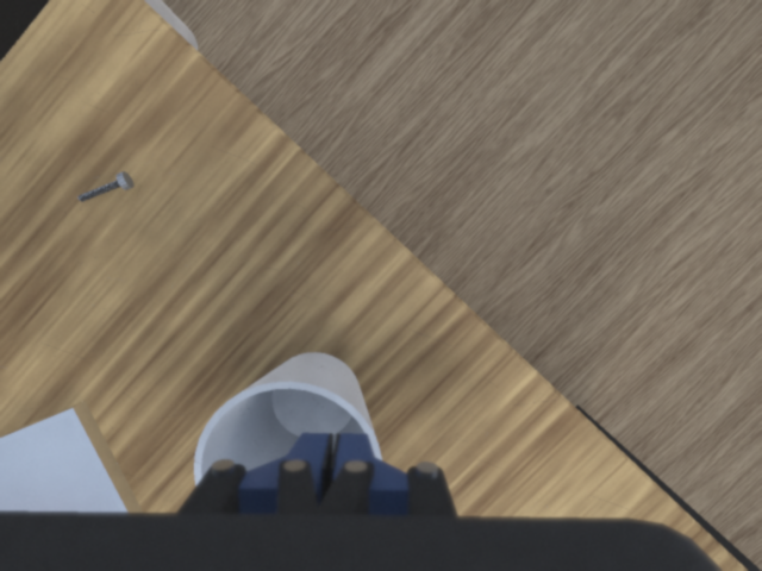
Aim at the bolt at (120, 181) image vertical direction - up
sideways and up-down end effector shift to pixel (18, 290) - 8 in left, 1 in up
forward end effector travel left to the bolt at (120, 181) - 6 in
